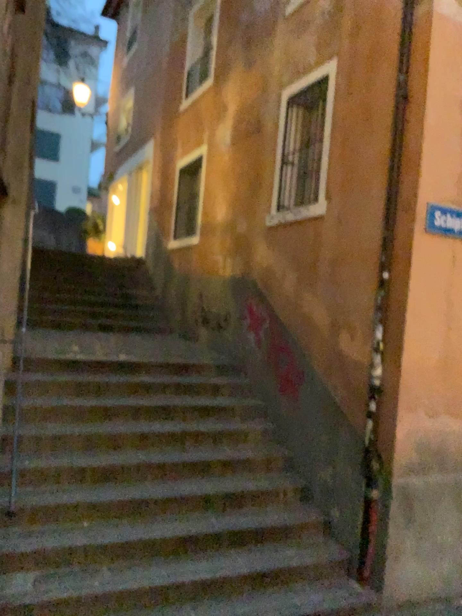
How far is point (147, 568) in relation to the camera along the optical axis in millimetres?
3412

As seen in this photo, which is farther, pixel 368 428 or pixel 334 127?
pixel 334 127

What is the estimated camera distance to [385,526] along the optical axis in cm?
380

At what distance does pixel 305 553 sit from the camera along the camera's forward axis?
3.87m

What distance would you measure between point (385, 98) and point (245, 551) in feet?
11.8

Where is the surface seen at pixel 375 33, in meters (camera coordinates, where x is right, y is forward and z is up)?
(1.18, 4.23, 2.18)

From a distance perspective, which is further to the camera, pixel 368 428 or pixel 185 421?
pixel 185 421

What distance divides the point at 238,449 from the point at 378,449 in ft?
4.53

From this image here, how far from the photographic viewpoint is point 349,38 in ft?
14.9

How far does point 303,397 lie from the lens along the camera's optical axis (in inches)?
188

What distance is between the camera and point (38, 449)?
13.6ft

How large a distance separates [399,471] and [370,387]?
650mm

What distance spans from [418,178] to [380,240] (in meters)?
0.53

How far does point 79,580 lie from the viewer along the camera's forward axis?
3238 mm

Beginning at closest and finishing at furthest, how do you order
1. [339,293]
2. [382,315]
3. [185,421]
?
1. [382,315]
2. [339,293]
3. [185,421]

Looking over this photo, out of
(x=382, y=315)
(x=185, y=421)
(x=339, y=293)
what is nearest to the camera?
(x=382, y=315)

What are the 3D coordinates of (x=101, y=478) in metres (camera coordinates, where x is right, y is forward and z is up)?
(-1.00, 4.02, -1.38)

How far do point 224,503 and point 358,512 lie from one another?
105cm

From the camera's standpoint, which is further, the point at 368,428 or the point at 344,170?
the point at 344,170

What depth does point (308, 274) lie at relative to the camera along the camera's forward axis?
16.1 feet

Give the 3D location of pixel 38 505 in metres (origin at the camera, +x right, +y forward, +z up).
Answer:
(-1.33, 3.61, -1.42)

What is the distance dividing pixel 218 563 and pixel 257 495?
2.71 feet

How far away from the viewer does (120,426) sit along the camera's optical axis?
14.7ft
